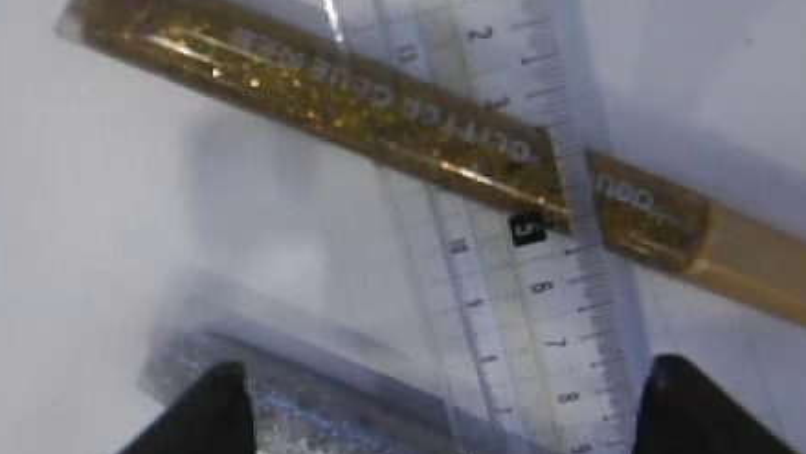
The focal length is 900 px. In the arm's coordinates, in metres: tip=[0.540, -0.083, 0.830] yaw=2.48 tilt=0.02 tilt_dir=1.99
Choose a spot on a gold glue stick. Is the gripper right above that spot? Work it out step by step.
Gold glue stick: pixel (414, 140)
Going straight down, the gripper lands at: (436, 258)
Offset right in the picture: about -0.003 m
Offset up in the picture: about 0.025 m
Picture right, in the arm's axes = (cos(yaw), sin(yaw)) = (cos(2.48), sin(2.48)) = (-0.789, 0.614)
Picture up, in the arm's axes = (-sin(yaw), cos(yaw)) = (-0.614, -0.789)
Move = offset right * picture right + offset up * picture up = -0.003 * (-0.789, 0.614) + 0.025 * (-0.614, -0.789) = (-0.013, -0.022) m
Goal = tip + move = (0.540, -0.083) + (-0.013, -0.022) = (0.527, -0.105) m
Distance to move = sqrt((-0.013)^2 + (-0.022)^2) = 0.026 m
Lined up (within 0.02 m)? 0.026 >= 0.02, so no
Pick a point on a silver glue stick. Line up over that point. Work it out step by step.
Silver glue stick: pixel (358, 432)
Going straight down, the gripper lands at: (436, 258)
Offset right in the picture: about -0.013 m
Offset up in the picture: about -0.028 m
Picture right, in the arm's axes = (cos(yaw), sin(yaw)) = (cos(2.48), sin(2.48)) = (-0.789, 0.614)
Picture up, in the arm's axes = (-sin(yaw), cos(yaw)) = (-0.614, -0.789)
Move = offset right * picture right + offset up * picture up = -0.013 * (-0.789, 0.614) + (-0.028) * (-0.614, -0.789) = (0.027, 0.014) m
Goal = tip + move = (0.540, -0.083) + (0.027, 0.014) = (0.567, -0.069) m
Distance to move = sqrt(0.027^2 + 0.014^2) = 0.030 m
Lined up before moving (within 0.02 m)? 0.030 >= 0.02, so no
